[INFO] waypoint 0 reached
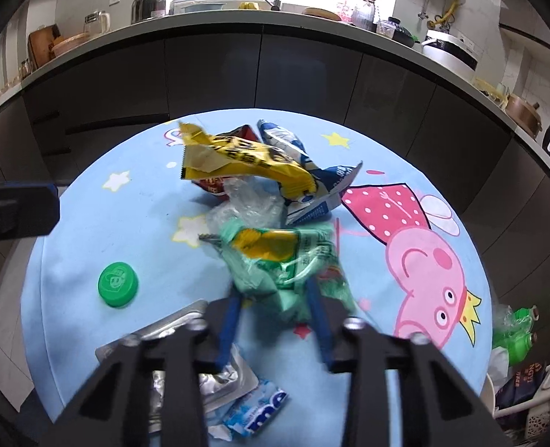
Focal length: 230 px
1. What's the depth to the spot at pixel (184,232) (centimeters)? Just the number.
18.6
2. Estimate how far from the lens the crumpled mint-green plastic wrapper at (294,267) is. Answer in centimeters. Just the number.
12.0
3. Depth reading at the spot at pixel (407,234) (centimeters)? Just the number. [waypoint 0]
21.4
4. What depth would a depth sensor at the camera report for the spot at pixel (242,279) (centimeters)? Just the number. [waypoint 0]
10.6
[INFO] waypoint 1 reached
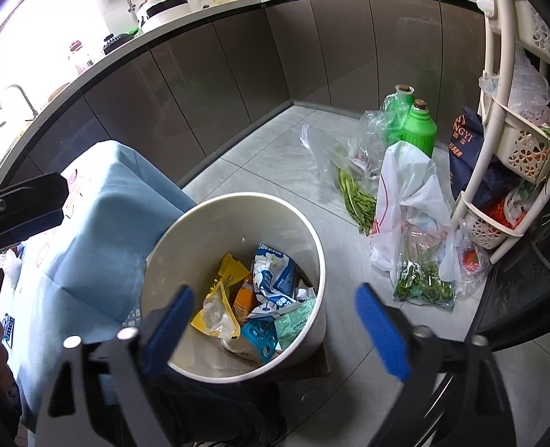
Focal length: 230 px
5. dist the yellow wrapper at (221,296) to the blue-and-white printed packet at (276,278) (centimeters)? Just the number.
7.8
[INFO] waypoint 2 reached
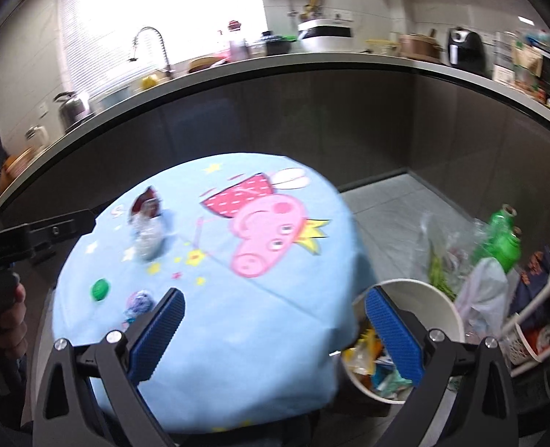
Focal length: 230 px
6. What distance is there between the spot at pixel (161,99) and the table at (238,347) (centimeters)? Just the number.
89.9
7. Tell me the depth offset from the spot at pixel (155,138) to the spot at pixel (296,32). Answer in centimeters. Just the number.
29.2
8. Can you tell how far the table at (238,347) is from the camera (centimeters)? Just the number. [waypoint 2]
18.5
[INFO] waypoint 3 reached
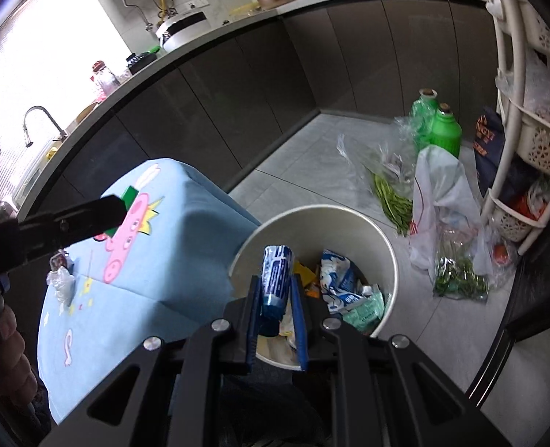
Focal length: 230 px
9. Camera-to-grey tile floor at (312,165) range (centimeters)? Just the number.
108.6
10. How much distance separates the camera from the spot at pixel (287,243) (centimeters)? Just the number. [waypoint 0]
12.4
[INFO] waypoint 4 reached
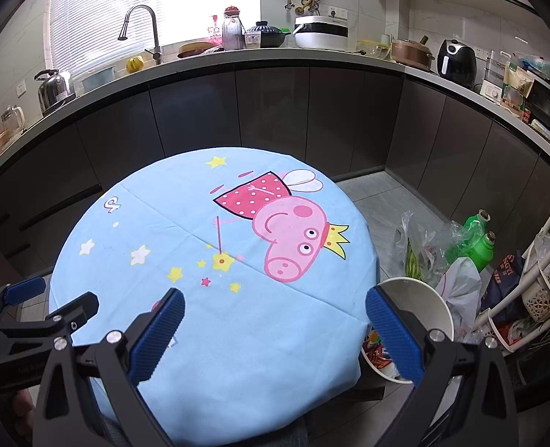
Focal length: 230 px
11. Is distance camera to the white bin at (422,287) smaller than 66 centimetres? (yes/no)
yes
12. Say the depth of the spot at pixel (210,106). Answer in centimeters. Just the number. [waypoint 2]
79.1
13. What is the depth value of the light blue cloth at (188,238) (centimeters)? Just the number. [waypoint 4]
31.2
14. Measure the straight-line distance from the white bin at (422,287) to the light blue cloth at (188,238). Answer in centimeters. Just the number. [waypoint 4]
41.4
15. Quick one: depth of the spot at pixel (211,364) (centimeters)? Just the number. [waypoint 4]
18.8
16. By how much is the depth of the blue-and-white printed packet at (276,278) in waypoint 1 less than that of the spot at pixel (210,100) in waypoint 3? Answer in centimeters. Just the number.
61.3
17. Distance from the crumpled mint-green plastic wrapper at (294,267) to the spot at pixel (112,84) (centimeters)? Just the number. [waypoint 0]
98.5
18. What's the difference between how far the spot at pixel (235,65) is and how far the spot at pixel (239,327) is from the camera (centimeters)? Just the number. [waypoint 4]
48.5
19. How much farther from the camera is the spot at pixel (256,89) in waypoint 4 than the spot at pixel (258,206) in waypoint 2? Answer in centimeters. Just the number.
45.6
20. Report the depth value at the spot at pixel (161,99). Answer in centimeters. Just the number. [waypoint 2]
70.6
